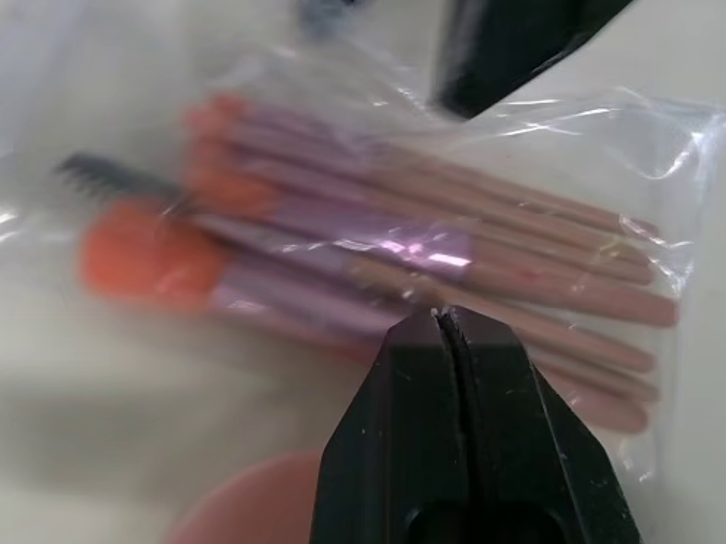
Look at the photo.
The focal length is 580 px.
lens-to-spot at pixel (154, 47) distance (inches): 4.9
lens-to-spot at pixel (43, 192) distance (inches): 4.3
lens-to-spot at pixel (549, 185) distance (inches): 5.0
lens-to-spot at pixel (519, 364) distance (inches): 2.8
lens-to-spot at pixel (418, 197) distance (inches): 4.6
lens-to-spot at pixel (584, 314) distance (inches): 4.5
